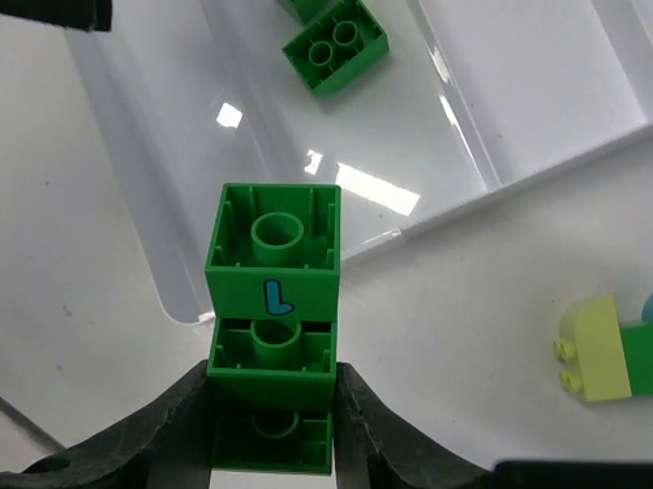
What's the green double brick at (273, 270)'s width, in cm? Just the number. 3.2
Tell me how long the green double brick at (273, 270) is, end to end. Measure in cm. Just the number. 7.6
